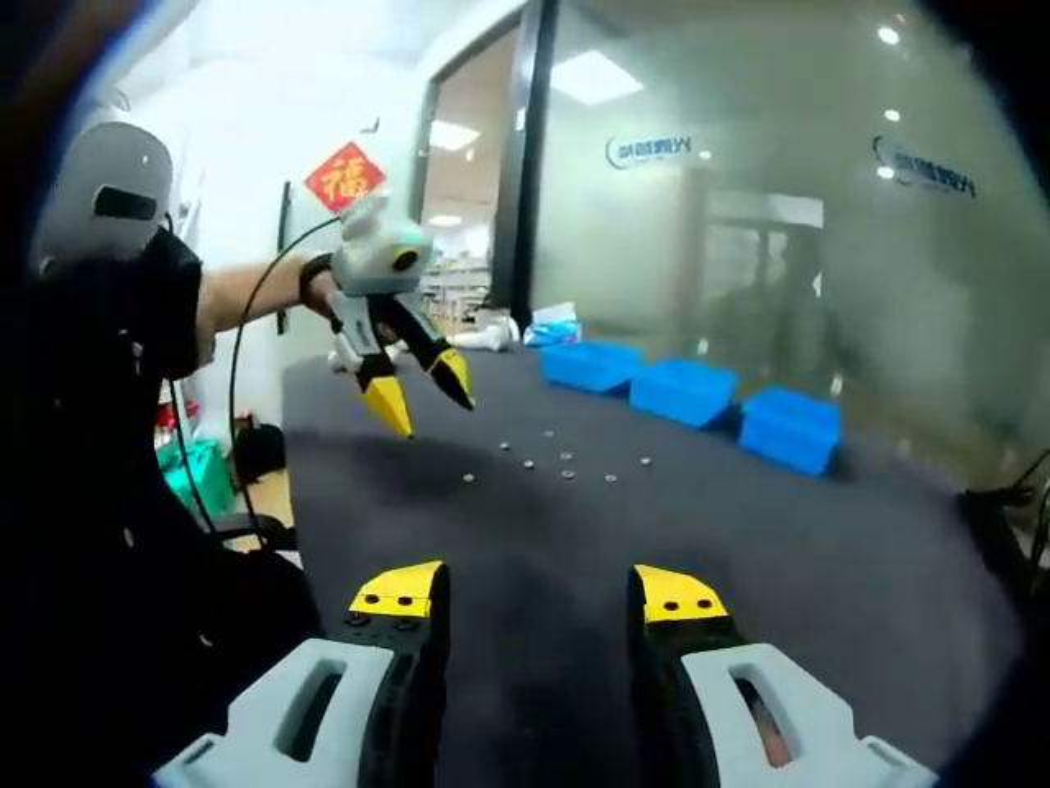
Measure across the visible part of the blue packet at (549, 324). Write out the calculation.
Actual span ≈ 13.0 cm
Edge pixels: (528, 327), (579, 321)
Apparent span = √((579 - 528)² + (327 - 321)²) = 51 px
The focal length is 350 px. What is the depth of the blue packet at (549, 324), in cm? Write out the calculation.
Depth = focal length × actual span / apparent span = 350 × 13.0 / 51 = 89.2 cm
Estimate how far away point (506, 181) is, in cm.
93.1
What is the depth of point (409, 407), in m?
0.407
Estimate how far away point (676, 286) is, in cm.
67.0
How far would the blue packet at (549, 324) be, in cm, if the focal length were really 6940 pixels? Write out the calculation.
Depth = focal length × actual span / apparent span = 6940 × 13.0 / 51 = 1769.0 cm
